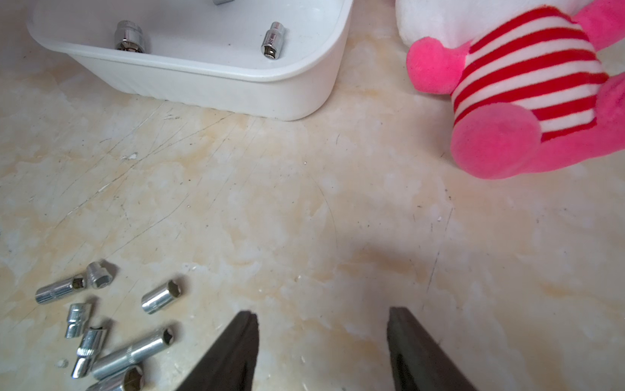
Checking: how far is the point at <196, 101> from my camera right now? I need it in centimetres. roughly 21.3 centimetres
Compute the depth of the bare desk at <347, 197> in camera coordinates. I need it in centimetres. roughly 19.1 centimetres
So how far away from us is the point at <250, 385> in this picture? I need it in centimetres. roughly 9.2 centimetres
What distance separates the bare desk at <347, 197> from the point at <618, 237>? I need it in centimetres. roughly 17.9 centimetres
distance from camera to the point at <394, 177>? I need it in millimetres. roughly 192 millimetres
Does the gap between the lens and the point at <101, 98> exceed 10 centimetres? yes
